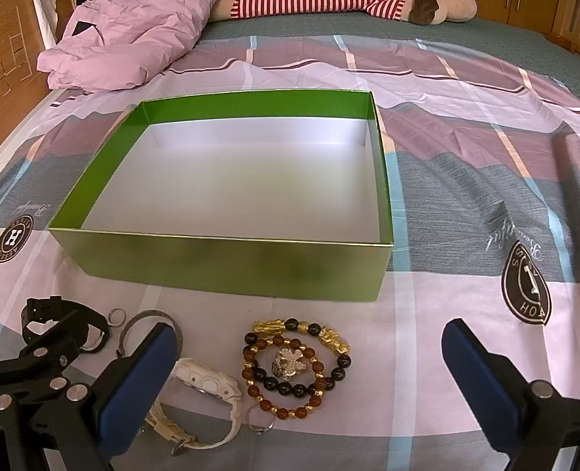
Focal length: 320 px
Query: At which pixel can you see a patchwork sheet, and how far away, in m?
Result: (495, 186), 0.295 m
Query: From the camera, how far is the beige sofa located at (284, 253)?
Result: Not in frame
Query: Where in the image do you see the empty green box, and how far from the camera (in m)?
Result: (232, 270), 0.222 m
